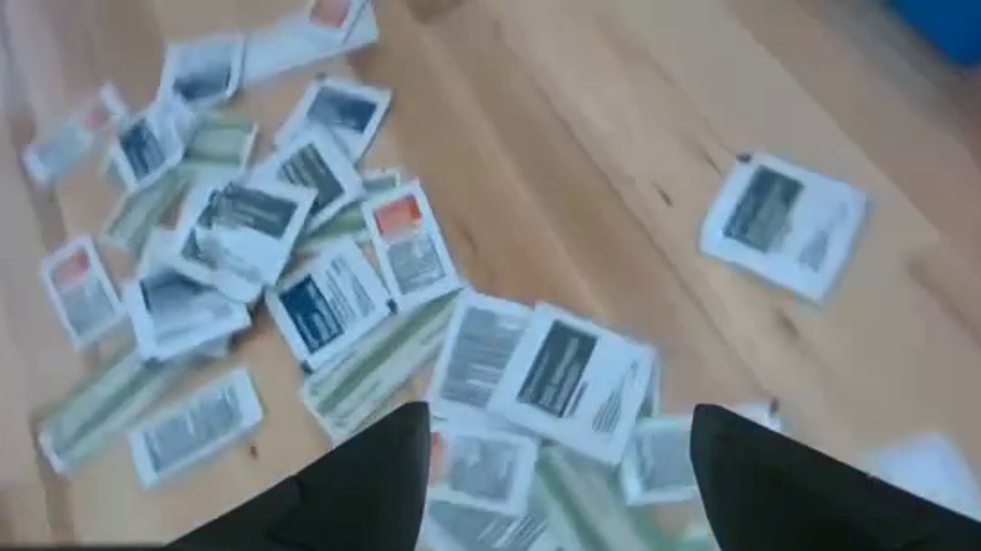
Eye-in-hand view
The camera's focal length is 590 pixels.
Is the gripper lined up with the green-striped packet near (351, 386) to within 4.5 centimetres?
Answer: No.
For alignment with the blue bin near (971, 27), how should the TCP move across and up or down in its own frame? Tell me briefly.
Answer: Shift 17.6 centimetres right and 8.6 centimetres up.
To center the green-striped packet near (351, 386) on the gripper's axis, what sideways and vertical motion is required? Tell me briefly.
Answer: Shift 7.9 centimetres left and 6.0 centimetres down.
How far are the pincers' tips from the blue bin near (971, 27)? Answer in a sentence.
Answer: Measured from the fingertips, the blue bin near (971, 27) is 25.6 centimetres away.
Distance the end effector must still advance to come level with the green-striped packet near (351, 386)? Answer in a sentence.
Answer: The gripper's remaining advance to be level with the green-striped packet near (351, 386) is 13.5 centimetres.
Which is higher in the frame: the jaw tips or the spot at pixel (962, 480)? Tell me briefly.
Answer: In the frame, the jaw tips appear higher than the spot at pixel (962, 480).
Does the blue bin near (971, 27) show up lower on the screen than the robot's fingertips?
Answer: No.
